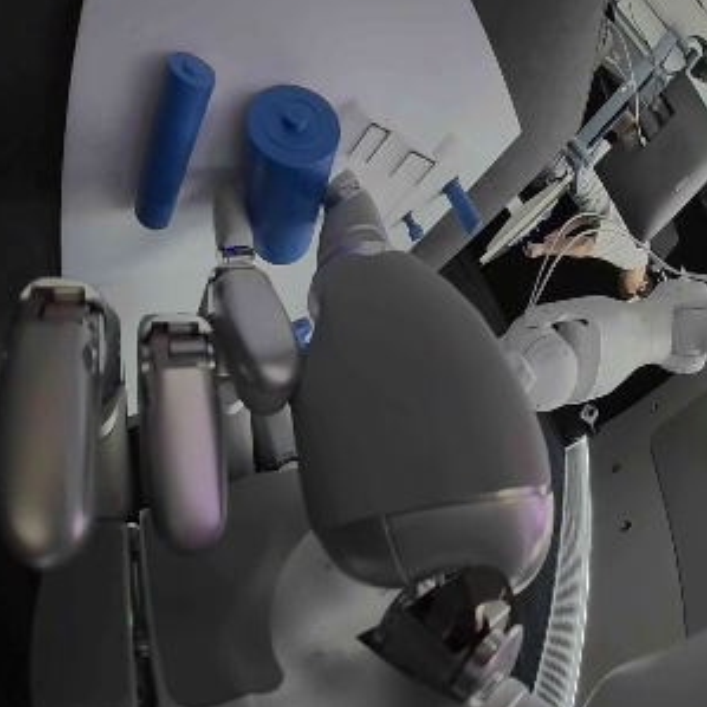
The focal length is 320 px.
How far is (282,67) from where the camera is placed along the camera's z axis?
0.088 m

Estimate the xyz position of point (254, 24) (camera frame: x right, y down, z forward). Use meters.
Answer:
(-0.027, -0.077, 0.069)

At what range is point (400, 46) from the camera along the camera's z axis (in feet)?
0.364

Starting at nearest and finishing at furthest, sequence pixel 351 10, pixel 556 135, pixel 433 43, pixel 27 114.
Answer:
1. pixel 27 114
2. pixel 351 10
3. pixel 433 43
4. pixel 556 135

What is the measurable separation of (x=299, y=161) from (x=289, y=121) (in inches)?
0.45

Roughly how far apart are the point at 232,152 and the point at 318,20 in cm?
5.2

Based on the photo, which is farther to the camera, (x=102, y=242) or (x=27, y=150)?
(x=102, y=242)

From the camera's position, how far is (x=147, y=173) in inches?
3.03

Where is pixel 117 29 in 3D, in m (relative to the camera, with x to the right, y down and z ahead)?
(-0.057, -0.062, 0.045)

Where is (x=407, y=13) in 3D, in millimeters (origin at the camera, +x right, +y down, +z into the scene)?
(27, -108, 98)

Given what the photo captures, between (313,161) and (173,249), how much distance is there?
0.276ft

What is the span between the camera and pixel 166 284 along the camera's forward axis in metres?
0.149

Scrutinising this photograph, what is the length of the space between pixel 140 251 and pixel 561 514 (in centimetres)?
322.6

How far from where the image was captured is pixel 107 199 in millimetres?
84

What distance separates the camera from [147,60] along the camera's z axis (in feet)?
0.189

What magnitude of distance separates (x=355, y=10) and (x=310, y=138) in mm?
44

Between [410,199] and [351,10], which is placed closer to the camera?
[351,10]

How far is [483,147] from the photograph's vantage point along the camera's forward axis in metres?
0.269

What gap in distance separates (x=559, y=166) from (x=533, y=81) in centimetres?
149.2

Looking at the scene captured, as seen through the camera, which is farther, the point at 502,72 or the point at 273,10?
the point at 502,72

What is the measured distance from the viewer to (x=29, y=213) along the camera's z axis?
6.7 centimetres

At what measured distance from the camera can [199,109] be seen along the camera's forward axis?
68 millimetres

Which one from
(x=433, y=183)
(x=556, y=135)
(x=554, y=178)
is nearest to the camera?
(x=433, y=183)
